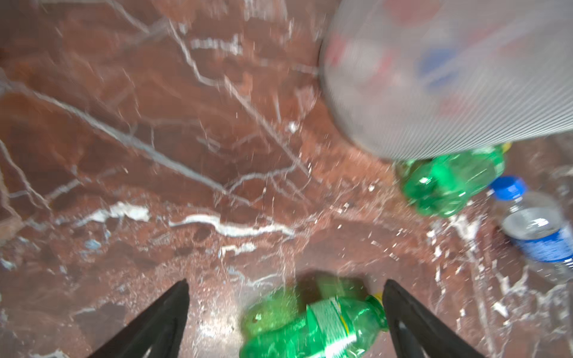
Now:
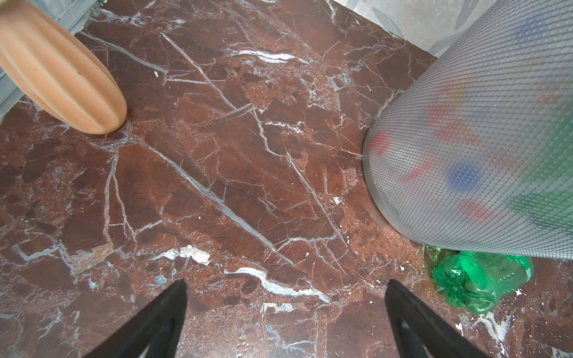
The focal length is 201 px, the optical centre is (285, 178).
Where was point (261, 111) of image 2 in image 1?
[184, 31]
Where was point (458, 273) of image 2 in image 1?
[429, 180]
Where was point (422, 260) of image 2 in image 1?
[392, 177]
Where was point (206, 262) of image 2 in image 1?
[145, 218]
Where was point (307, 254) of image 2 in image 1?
[264, 191]
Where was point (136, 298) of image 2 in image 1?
[67, 268]
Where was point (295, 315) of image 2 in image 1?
[257, 253]
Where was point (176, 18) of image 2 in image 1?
out of view
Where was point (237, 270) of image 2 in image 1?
[185, 220]
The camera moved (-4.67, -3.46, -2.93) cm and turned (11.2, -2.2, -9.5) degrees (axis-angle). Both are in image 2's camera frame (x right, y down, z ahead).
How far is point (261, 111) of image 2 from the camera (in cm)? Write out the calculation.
Same point in image 1: (184, 31)
Lens distortion: small, but non-square pixels can throw off triangulation
Depth by eye ≈ 28.1 cm
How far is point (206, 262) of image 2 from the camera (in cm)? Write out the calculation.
Same point in image 1: (145, 218)
Lens distortion: small
With the camera's turn undone = (145, 218) rotated by (-11.2, 2.2, 9.5) degrees = (142, 235)
Parallax in x = 142 - 206 = -64 px
Pixels from centre = 142 - 285 = -143 px
Depth = (focal length · move right - pixels from centre · move ahead) / parallax = (201 · (-4.67) - (-143) · (-2.93)) / (-64) = (-938.67 - 418.99) / (-64) = -1357.66 / (-64) = 21.2 cm
